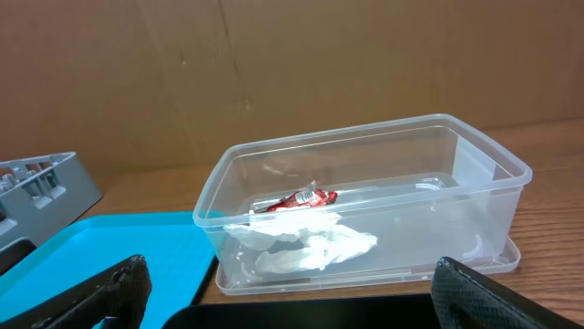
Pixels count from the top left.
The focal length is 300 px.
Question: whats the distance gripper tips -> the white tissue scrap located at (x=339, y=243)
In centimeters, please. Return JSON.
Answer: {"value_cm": 21.3}

